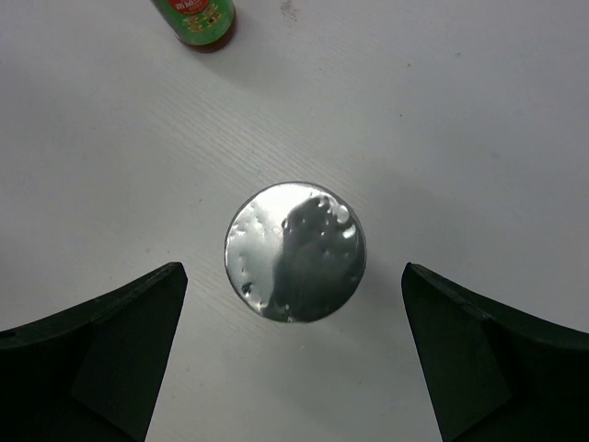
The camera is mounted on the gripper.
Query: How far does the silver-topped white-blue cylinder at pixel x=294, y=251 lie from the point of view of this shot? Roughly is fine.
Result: 14 cm
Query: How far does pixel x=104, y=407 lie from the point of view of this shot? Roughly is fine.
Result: 9 cm
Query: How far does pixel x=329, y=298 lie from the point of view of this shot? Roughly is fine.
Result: 14 cm
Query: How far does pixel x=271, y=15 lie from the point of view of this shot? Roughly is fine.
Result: 29 cm
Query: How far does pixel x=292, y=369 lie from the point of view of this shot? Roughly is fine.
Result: 29 cm
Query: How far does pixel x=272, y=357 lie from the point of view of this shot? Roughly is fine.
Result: 29 cm
